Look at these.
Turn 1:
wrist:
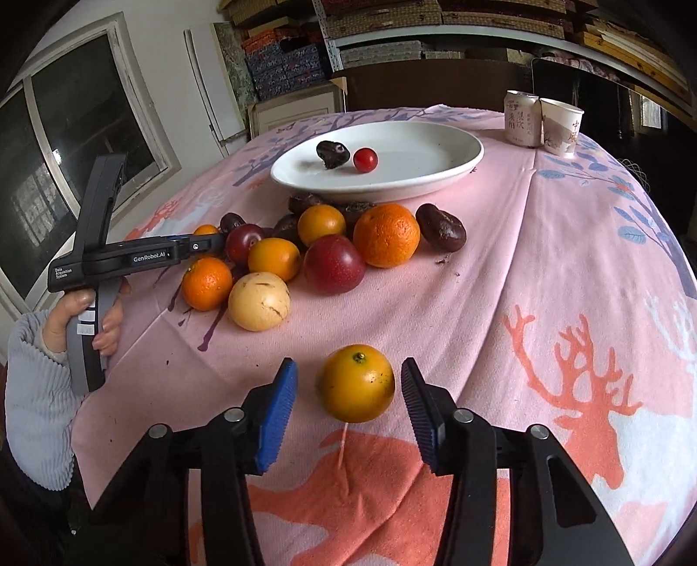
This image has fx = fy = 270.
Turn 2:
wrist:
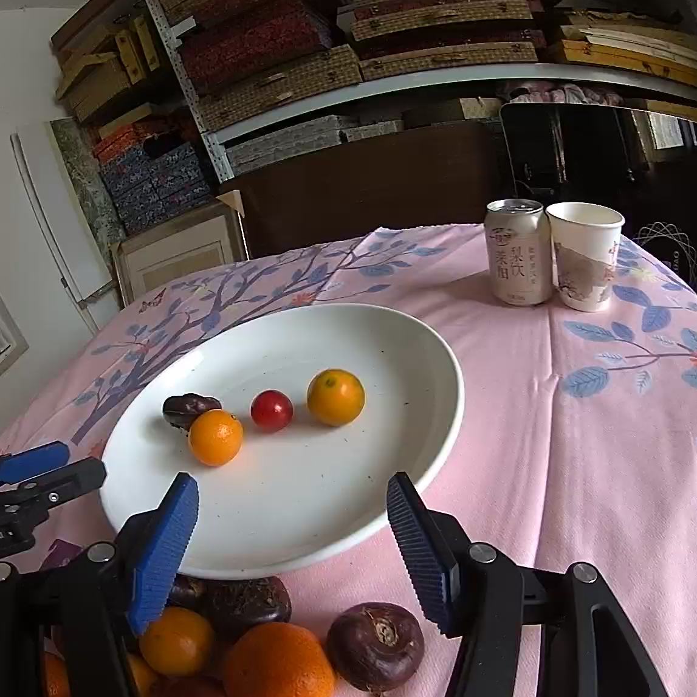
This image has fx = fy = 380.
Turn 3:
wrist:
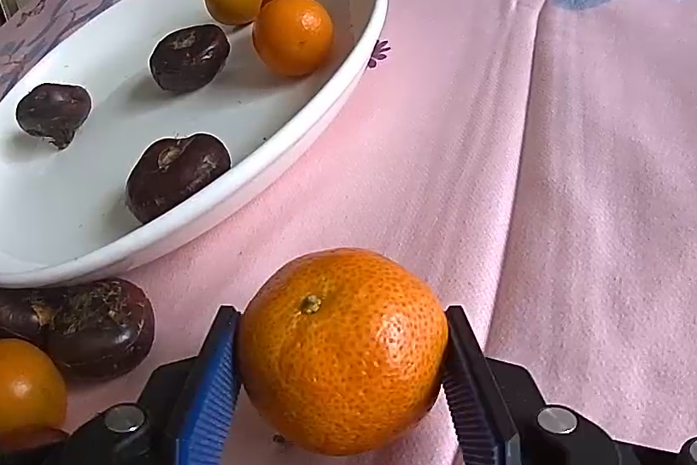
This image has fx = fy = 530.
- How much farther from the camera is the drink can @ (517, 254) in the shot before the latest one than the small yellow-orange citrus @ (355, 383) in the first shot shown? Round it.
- 16 centimeters
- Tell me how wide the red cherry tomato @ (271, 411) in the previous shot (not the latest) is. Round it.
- 3 centimeters
